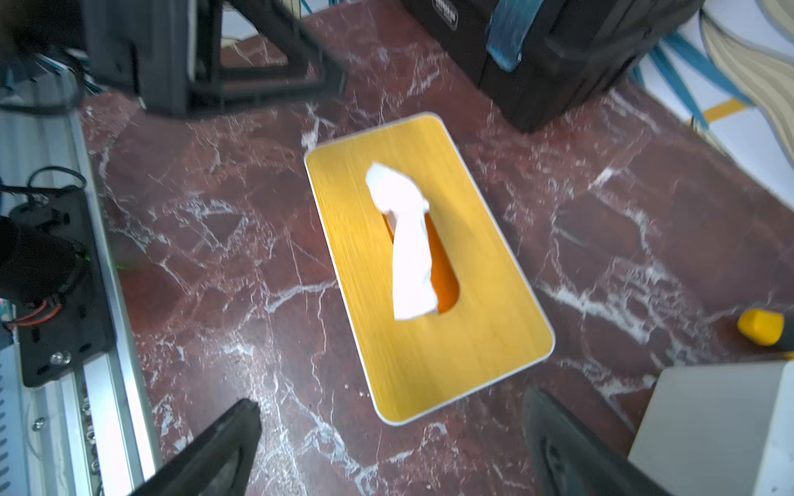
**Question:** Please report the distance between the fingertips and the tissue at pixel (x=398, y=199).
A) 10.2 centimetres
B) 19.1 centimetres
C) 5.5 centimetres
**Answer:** A

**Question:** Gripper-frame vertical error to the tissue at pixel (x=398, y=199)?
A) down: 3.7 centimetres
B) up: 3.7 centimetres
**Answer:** B

